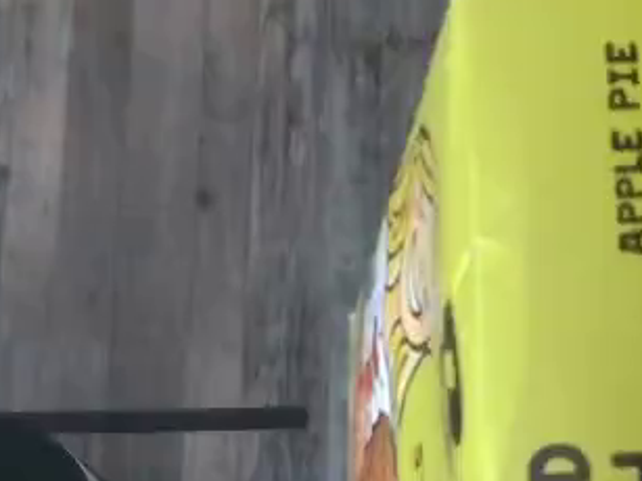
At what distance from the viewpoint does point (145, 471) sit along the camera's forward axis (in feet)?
3.321

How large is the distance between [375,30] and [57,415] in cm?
44.5

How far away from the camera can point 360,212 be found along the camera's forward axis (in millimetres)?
1094

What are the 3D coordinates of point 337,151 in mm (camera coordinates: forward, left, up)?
(1116, -15, 78)

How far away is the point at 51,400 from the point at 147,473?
10.3cm

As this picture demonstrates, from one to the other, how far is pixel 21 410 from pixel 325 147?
0.344 meters

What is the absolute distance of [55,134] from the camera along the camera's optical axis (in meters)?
1.129

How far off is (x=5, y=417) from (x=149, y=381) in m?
0.120

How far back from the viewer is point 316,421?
1.025 m

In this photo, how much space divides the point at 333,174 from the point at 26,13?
1.068 feet

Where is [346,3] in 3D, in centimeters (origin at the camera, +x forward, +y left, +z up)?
(117.0, -2.3, 21.6)

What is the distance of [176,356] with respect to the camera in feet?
3.438

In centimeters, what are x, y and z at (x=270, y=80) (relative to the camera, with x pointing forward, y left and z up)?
(114.3, 4.5, 14.3)

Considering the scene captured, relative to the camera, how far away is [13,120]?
1.137 metres

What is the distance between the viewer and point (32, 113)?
1.139 metres

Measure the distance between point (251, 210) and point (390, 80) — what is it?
17.5 cm

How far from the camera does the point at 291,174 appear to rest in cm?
110.8

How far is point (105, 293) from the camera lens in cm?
107.0
